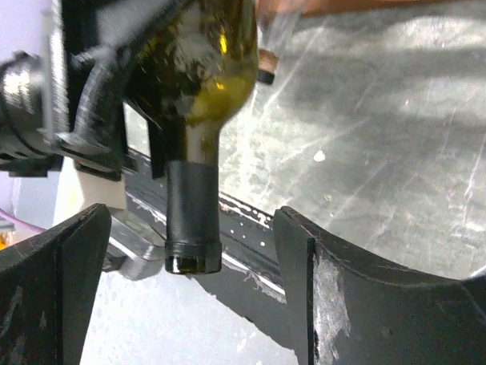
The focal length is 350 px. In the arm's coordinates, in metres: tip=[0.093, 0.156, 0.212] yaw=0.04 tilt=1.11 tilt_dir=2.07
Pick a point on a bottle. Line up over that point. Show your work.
Bottle: at (194, 74)
Going straight down, the gripper lands at: (357, 203)
Gap right in the picture ≈ -0.010 m
Gap up in the picture ≈ 0.067 m
Picture right, in the arm's axes = (cos(yaw), sin(yaw)) = (cos(0.04), sin(0.04)) = (0.999, 0.040)
Picture up, in the arm's axes = (-sin(yaw), cos(yaw)) = (-0.040, 0.999)
Move = gap right · picture right + gap up · picture up = -0.010 · (0.999, 0.040) + 0.067 · (-0.040, 0.999) = (-0.013, 0.067) m
Target = tip + move = (0.093, 0.156) + (-0.013, 0.067) = (0.080, 0.223) m
Distance to move = √((-0.013)² + 0.067²) = 0.068 m
Already lined up (within 0.02 m)? 0.068 ≥ 0.02, so no
